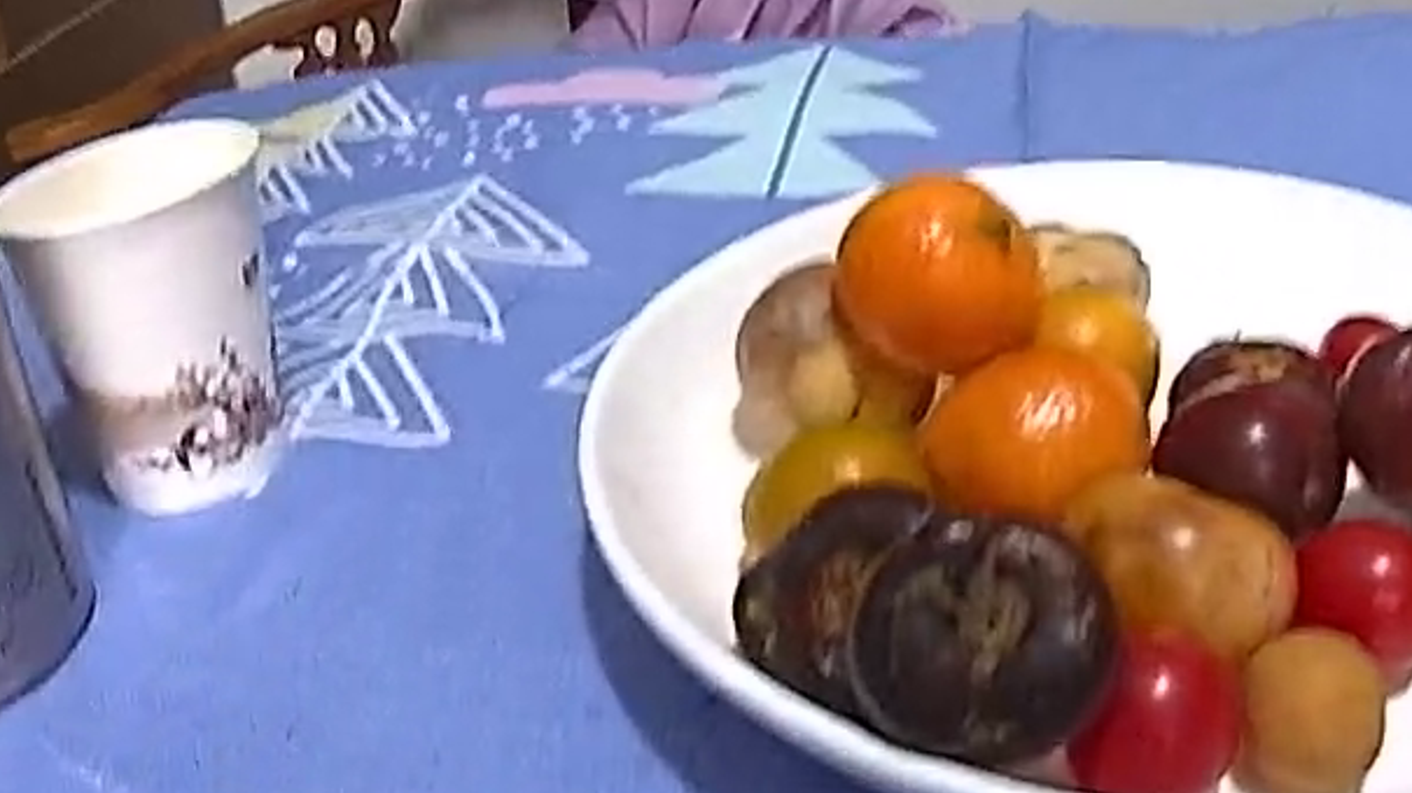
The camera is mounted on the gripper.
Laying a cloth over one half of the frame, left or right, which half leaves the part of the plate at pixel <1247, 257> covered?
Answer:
Right
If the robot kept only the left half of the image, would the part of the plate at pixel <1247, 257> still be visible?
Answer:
No
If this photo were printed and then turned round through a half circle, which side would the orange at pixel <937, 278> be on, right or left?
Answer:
Left
